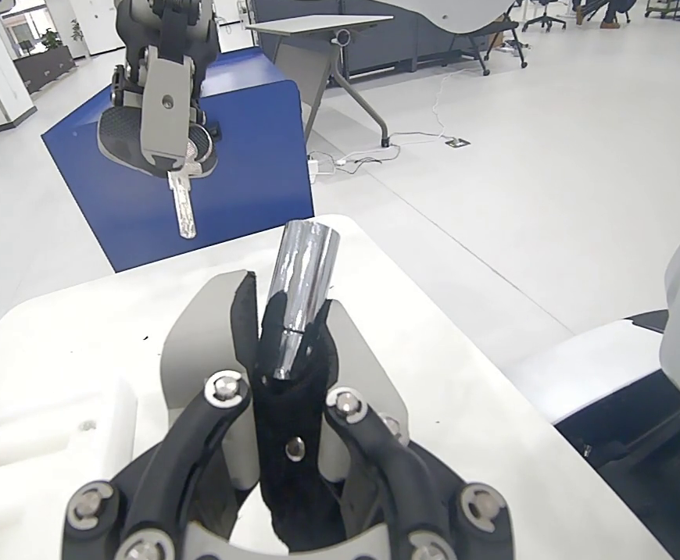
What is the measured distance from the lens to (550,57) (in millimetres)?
4258

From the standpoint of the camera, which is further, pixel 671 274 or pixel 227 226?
pixel 227 226

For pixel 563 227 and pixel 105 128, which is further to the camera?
pixel 563 227

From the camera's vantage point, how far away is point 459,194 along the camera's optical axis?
204.7 centimetres

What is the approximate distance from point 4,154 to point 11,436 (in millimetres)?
5081

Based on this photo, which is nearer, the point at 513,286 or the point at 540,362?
the point at 540,362

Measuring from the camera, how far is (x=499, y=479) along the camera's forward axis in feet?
0.97

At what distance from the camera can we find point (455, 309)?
136.8 centimetres

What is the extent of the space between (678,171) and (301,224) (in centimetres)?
267.2

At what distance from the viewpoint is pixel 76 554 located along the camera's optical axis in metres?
0.06

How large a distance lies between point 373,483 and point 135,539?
46mm

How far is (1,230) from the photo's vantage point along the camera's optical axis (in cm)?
222.2

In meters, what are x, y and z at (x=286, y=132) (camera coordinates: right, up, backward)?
(-0.088, 0.242, -0.627)

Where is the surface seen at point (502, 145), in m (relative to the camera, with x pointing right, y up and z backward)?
(1.005, 0.830, -2.501)

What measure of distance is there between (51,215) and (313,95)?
1932 millimetres

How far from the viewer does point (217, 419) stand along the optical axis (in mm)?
77

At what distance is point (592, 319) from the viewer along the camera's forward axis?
128.7cm
